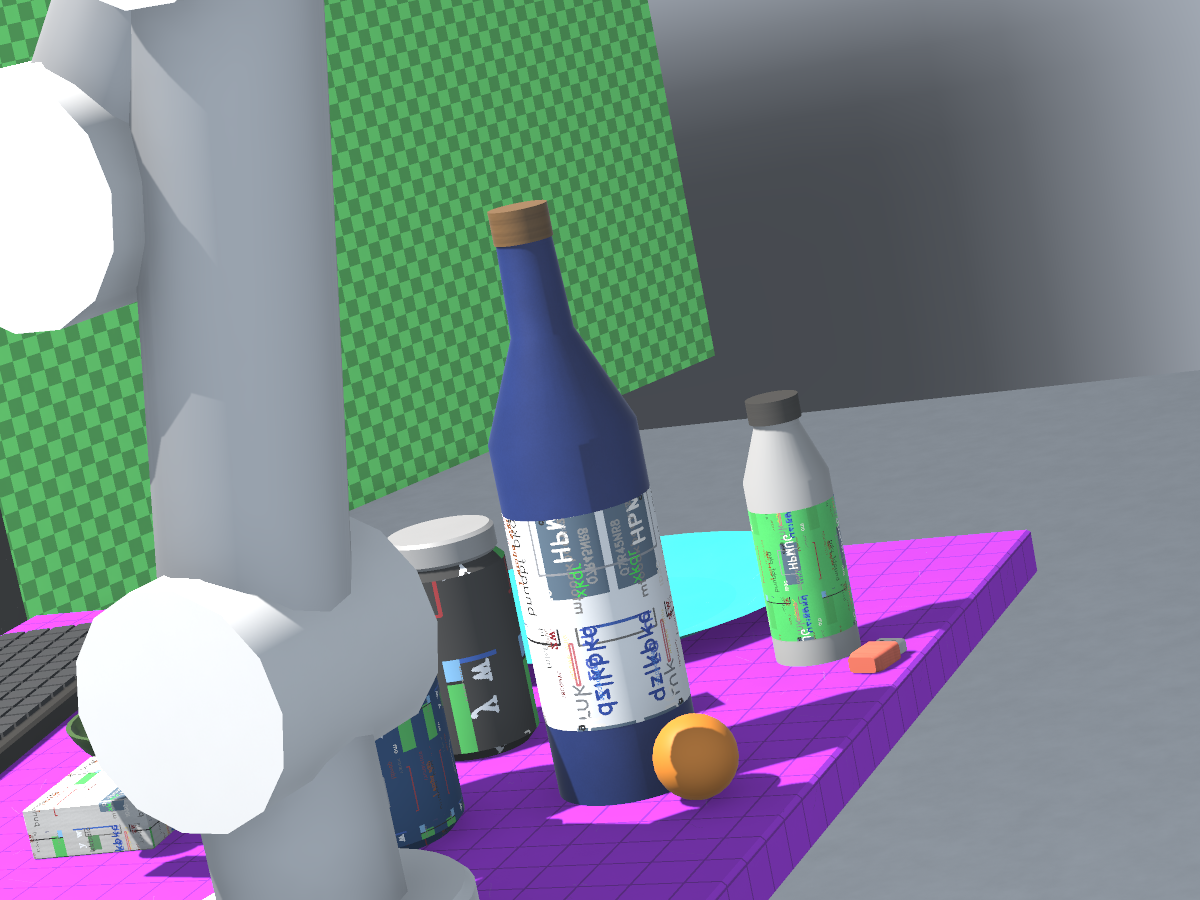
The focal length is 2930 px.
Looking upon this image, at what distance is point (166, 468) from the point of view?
122.3 centimetres

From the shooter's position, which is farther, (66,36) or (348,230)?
(348,230)

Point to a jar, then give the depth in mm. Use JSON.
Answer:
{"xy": [473, 634], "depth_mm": 1572}

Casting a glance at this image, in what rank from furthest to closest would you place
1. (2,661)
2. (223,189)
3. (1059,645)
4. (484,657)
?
(1059,645) → (2,661) → (484,657) → (223,189)

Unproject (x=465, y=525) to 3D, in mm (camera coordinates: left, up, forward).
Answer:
(73, -41, 1590)

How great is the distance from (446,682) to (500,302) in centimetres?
527.0

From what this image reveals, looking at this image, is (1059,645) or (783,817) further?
(1059,645)

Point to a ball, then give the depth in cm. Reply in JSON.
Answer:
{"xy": [695, 756], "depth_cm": 143.0}

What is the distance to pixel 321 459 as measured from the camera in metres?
1.226

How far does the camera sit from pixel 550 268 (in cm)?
144.2

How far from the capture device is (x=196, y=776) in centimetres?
123.6

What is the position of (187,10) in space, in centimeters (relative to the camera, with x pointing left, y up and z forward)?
(16.3, 17.3, 115.4)

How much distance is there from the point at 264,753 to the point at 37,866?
39.0cm

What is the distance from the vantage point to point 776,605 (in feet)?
5.385

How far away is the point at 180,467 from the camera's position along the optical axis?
3.996 ft

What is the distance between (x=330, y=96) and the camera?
641.5cm

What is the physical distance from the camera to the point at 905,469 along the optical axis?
19.004 ft

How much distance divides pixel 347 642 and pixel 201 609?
7.1 centimetres

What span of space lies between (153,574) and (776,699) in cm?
453.3
